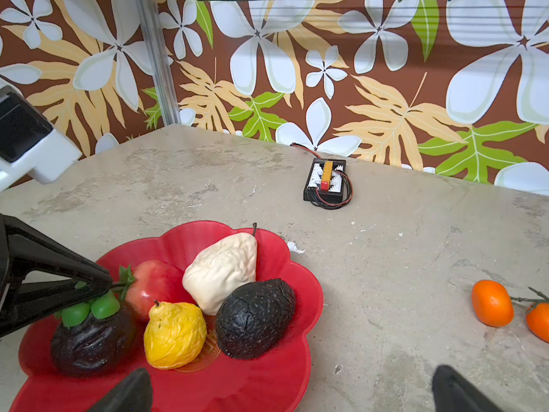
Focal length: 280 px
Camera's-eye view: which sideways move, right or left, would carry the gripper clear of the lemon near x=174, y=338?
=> right
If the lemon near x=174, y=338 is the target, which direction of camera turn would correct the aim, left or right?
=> left
